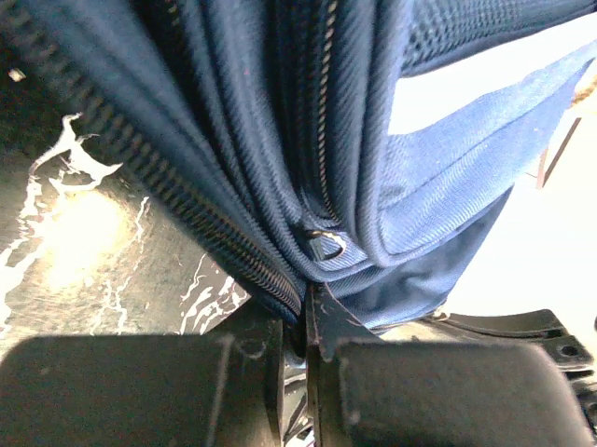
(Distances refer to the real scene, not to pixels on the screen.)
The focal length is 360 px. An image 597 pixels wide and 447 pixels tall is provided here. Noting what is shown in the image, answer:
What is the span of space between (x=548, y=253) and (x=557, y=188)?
5.18 inches

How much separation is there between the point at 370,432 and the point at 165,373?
2.2 cm

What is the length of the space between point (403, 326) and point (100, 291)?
0.153 metres

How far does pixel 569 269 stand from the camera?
2.274ft

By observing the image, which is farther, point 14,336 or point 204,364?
point 14,336

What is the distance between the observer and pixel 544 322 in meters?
0.213

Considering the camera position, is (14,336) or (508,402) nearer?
(508,402)

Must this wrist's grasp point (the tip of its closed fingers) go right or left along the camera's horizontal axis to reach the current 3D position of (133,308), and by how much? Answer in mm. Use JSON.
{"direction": "left", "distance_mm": 83}

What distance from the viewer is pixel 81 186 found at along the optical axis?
0.452 feet

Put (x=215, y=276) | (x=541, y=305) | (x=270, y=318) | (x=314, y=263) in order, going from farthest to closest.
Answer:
(x=541, y=305) > (x=215, y=276) > (x=314, y=263) > (x=270, y=318)

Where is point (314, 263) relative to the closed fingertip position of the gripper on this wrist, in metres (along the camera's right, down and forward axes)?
(0.007, -0.008, -0.035)

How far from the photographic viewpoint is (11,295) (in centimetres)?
13.6

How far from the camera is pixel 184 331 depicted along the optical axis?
0.739 feet

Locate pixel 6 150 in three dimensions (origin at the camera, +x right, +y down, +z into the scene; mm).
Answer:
(-93, -24, 115)

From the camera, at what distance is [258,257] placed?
0.095 m

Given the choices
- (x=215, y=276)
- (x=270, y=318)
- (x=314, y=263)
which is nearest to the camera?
(x=270, y=318)

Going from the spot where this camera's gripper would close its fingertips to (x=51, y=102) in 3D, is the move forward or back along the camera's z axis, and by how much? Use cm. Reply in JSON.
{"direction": "back", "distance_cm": 3.1}

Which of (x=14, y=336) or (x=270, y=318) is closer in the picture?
(x=270, y=318)

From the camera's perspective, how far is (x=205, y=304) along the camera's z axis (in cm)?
23.0

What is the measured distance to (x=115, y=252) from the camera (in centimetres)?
16.2

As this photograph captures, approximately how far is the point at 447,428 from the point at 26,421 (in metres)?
0.035

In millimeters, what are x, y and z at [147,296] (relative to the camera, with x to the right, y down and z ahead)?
(-79, 36, 189)

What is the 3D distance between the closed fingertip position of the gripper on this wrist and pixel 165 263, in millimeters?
78

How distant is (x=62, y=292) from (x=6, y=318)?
19 millimetres

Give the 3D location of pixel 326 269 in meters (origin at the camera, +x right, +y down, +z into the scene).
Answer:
(0.009, 0.014, 0.121)

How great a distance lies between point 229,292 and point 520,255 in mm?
693

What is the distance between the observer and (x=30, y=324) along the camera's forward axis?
146 millimetres
